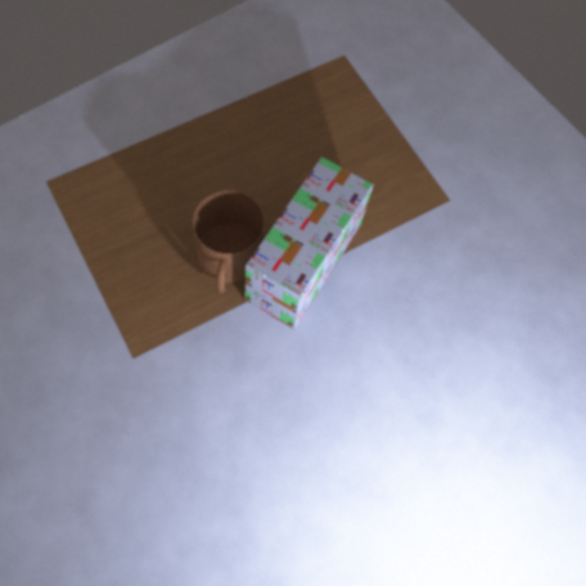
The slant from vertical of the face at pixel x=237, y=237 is 90°.
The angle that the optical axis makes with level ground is 68°.
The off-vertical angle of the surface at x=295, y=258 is 90°.
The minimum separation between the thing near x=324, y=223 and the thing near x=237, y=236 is 1 cm.
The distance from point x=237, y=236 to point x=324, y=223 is 17 cm.
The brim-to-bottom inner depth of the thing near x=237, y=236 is 9 cm.
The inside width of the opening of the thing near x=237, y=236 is 9 cm.
